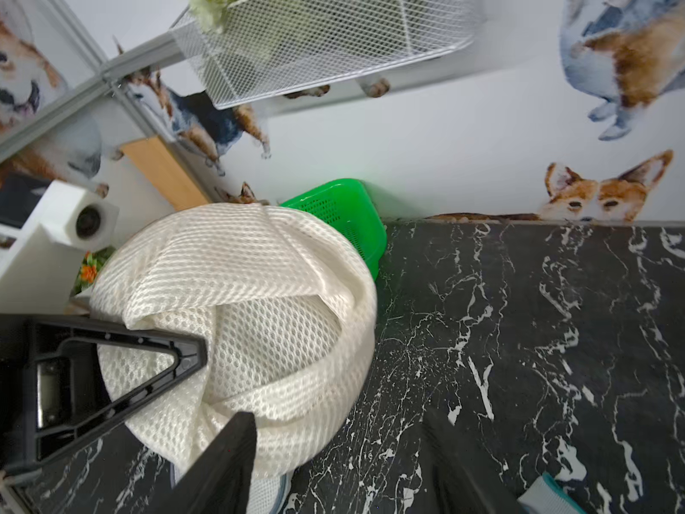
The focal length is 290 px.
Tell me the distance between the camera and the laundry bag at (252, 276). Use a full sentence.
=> Along the camera's viewing axis, the laundry bag at (252, 276) is 172 mm out.
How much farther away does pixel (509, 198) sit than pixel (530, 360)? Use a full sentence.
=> Behind pixel (530, 360), at a greater camera distance, sits pixel (509, 198), by 155 mm.
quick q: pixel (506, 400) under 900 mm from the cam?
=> Yes
